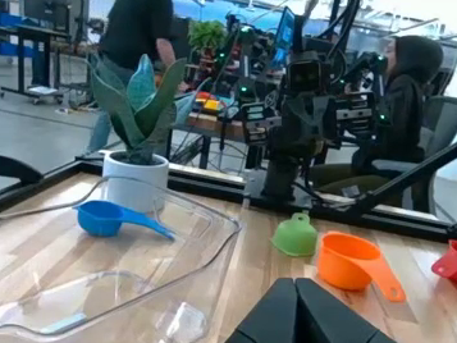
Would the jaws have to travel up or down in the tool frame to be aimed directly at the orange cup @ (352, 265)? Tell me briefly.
Shift down.

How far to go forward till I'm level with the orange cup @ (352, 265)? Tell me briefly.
The orange cup @ (352, 265): 37.0 cm.

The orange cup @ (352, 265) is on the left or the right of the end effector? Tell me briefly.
The answer is right.

